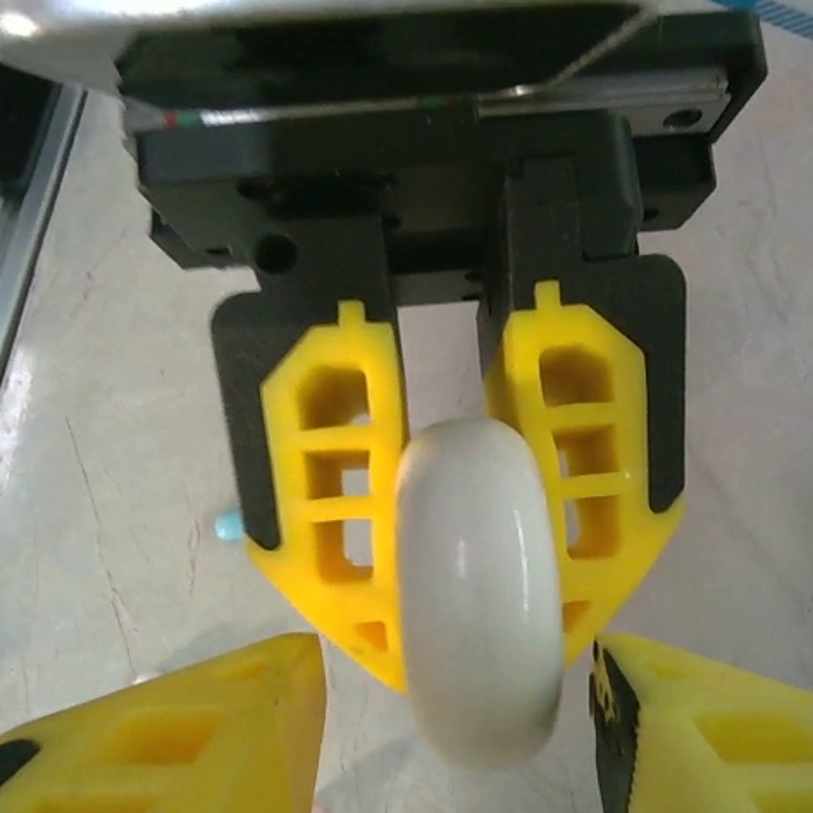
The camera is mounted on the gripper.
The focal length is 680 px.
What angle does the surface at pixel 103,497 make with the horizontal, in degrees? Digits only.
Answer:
0
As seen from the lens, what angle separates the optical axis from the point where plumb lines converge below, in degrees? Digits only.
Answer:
26
